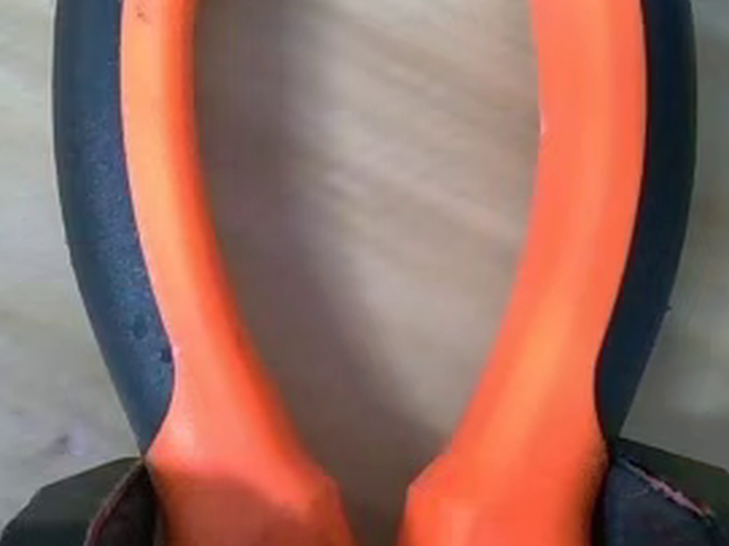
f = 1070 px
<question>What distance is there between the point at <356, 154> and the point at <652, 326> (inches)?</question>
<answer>Close to 1.4 in.</answer>
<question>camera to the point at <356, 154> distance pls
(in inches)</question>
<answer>The camera is 4.4 in from the point at <356, 154>.</answer>
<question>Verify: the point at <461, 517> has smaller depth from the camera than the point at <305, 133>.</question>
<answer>Yes.</answer>
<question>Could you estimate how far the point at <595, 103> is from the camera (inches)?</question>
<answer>The camera is 3.7 in from the point at <595, 103>.</answer>
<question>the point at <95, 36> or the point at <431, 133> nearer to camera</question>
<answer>That's the point at <95, 36>.</answer>
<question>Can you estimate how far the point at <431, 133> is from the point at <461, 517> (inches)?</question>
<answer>Estimated: 1.7 in.</answer>
